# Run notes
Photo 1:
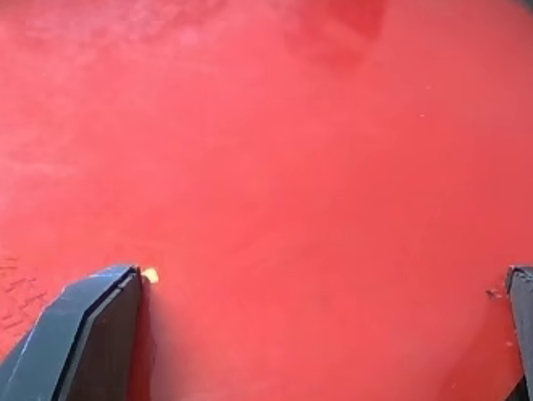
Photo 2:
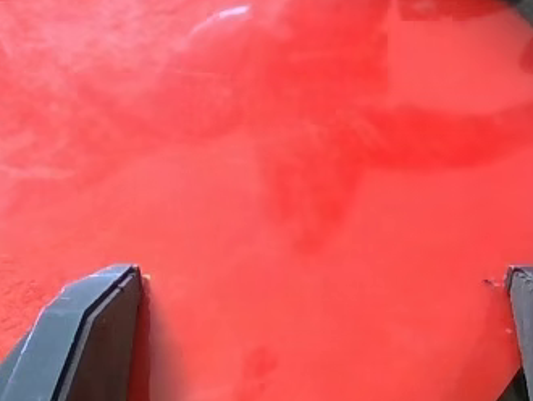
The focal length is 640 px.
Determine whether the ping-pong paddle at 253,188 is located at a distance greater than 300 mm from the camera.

no

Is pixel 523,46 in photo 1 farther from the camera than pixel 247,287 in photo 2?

yes

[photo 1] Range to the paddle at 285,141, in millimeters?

approximately 141 mm

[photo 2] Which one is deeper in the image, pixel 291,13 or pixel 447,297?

pixel 291,13

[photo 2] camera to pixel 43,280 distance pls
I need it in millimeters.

approximately 130 mm

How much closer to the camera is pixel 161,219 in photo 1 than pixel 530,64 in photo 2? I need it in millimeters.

29 mm

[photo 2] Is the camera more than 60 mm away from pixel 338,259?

yes

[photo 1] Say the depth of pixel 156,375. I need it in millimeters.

approximately 117 mm

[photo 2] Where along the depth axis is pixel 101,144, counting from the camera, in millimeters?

approximately 147 mm

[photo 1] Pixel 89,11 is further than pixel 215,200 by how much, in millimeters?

approximately 26 mm

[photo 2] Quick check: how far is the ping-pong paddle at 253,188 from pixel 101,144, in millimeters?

approximately 36 mm

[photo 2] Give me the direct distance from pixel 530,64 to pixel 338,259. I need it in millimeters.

approximately 75 mm

